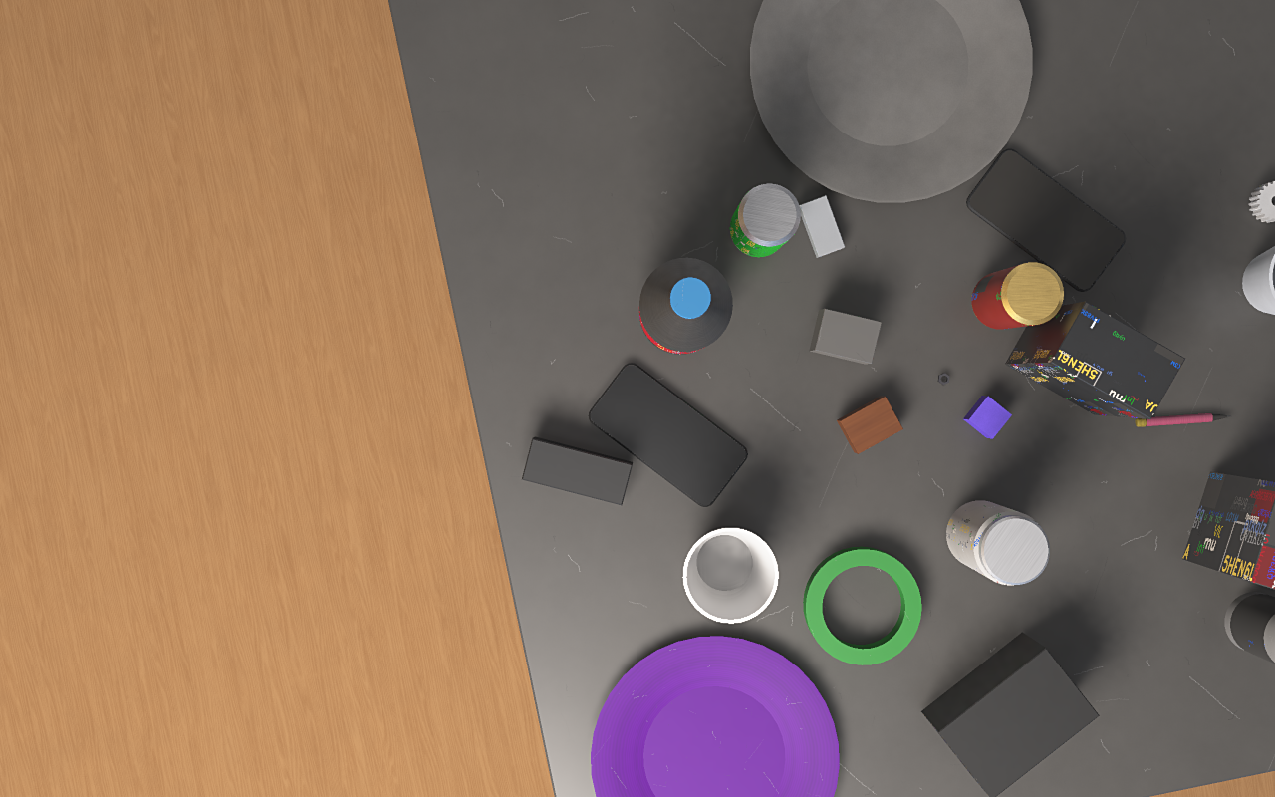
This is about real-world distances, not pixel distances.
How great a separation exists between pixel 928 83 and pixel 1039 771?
0.644 m

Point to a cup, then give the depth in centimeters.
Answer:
(730,575), 154.7 centimeters

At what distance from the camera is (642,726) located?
1.546 meters

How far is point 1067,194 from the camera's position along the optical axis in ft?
5.046

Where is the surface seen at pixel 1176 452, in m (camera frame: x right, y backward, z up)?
(0.499, -1.549, -0.050)

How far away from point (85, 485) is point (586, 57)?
120.9 centimetres

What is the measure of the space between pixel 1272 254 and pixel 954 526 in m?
0.363

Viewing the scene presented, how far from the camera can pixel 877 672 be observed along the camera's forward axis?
1552 mm

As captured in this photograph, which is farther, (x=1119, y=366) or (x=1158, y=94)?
(x=1158, y=94)

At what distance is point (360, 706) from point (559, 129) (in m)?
1.143

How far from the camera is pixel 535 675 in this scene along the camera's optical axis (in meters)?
1.552

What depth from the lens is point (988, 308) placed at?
147.7 cm

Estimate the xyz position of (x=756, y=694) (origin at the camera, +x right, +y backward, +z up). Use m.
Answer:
(0.110, -1.546, -0.273)

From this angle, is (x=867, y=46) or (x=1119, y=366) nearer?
(x=1119, y=366)

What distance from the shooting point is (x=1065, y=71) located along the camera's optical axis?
1.545m

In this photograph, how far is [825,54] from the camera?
154.1 cm

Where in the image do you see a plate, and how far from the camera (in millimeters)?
(891, 90), 1541 millimeters

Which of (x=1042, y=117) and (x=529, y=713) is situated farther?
(x=529, y=713)

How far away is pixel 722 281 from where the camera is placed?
135.3 cm
